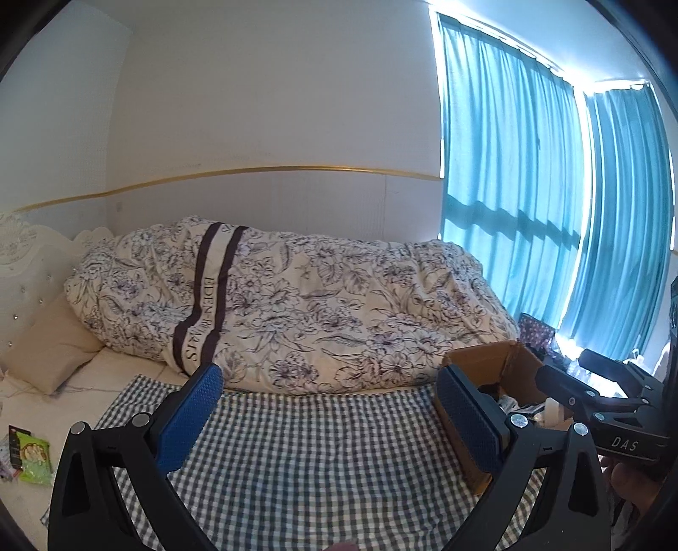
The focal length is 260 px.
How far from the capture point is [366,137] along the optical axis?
1.16 metres

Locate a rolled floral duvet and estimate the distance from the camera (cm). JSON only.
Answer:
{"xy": [295, 305], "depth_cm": 81.2}

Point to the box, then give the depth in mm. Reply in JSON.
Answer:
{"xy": [487, 360], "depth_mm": 519}

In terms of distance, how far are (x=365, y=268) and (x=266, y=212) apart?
677 millimetres

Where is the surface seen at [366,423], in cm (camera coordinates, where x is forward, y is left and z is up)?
(51.3, -8.3, -28.7)

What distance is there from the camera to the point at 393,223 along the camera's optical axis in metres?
1.32

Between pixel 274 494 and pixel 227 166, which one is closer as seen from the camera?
pixel 274 494

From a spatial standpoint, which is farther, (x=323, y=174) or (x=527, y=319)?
(x=527, y=319)

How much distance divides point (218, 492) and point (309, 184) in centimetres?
126.9

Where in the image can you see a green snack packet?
(36, 460)

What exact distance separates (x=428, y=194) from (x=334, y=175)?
510 mm

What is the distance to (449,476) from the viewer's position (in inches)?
13.99

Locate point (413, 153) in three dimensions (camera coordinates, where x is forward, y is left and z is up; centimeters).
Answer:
(119.2, -44.7, 72.3)

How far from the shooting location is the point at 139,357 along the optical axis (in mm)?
674

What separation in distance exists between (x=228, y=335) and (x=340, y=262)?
0.44 meters

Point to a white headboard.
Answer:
[24,271]

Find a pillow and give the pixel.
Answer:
[50,351]

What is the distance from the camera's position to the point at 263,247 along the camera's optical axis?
90.4 cm

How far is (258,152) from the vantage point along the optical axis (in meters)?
1.17

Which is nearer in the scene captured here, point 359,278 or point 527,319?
point 359,278

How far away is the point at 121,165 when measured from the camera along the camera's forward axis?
111.0 centimetres

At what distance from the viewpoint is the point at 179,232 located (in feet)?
2.78
